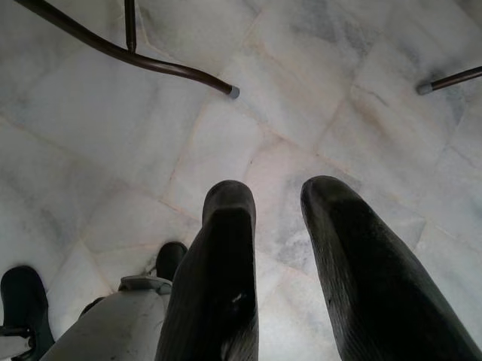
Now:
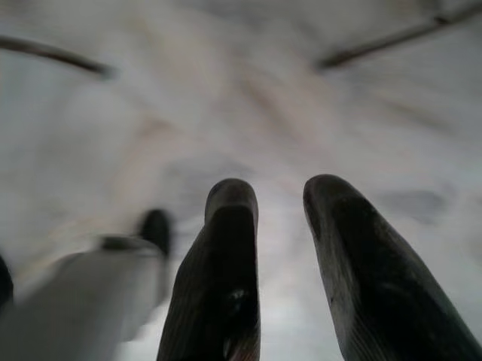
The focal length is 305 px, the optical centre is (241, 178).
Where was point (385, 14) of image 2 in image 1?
[479, 38]
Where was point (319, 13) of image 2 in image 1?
[419, 38]
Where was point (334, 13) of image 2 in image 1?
[432, 37]
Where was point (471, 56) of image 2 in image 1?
out of view
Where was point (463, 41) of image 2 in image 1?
out of view
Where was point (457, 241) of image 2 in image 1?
out of view
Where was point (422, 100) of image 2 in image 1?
out of view
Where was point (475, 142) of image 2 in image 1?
out of view
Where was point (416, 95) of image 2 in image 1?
out of view
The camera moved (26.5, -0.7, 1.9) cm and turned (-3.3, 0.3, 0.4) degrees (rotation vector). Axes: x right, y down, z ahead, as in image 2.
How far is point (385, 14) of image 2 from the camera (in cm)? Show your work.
Same point in image 1: (479, 38)
Lens distortion: small
Corrected for the turn = (479, 38) rotated by (3.3, -0.3, -0.4) degrees = (482, 15)
Disparity in x = 482 - 385 = 97 px
Pixels from centre = 482 - 241 = 241 px
Depth = (focal length * move right - pixels from centre * move ahead) / disparity = (305 * 26.5 - 241 * 1.9) / 97 = (8082.5 - 457.9) / 97 = 7624.6 / 97 = 78.6 cm
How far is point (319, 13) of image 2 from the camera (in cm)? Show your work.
Same point in image 1: (419, 38)
Lens distortion: small
Corrected for the turn = (419, 38) rotated by (3.3, -0.3, -0.4) degrees = (421, 15)
Disparity in x = 421 - 319 = 102 px
Pixels from centre = 421 - 241 = 180 px
Depth = (focal length * move right - pixels from centre * move ahead) / disparity = (305 * 26.5 - 180 * 1.9) / 102 = (8082.5 - 342) / 102 = 7740.5 / 102 = 75.9 cm
